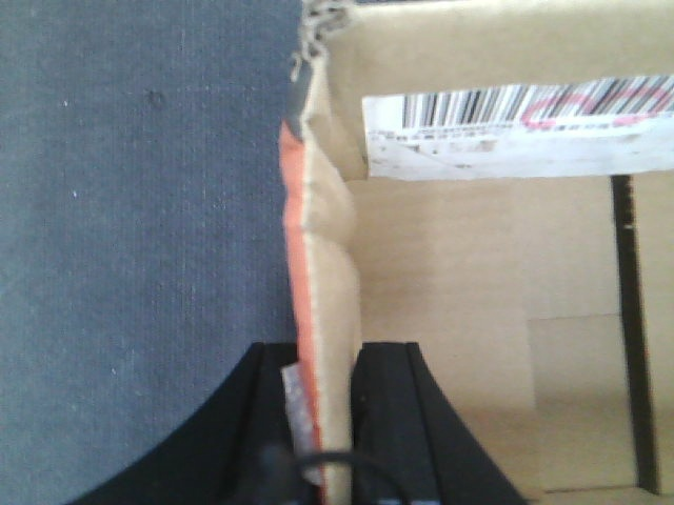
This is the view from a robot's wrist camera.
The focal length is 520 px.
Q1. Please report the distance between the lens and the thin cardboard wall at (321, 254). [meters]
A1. about 0.091 meters

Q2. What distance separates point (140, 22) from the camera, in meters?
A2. about 0.260 meters

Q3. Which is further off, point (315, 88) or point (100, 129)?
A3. point (100, 129)

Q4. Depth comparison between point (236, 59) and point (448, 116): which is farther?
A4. point (236, 59)

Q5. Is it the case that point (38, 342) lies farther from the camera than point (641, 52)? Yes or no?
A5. yes

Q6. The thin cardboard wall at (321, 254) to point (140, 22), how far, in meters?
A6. about 0.220 meters

